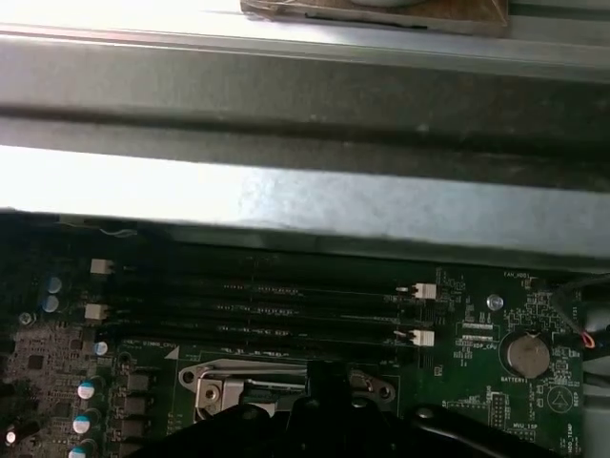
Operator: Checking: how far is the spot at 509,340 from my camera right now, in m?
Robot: 0.179 meters
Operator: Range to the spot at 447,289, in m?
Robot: 0.186 meters
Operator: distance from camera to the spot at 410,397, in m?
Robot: 0.179 meters
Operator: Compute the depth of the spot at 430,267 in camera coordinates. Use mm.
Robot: 187 millimeters
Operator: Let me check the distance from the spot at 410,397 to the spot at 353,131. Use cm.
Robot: 17.2 centimeters
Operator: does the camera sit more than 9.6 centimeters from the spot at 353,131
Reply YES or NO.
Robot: NO
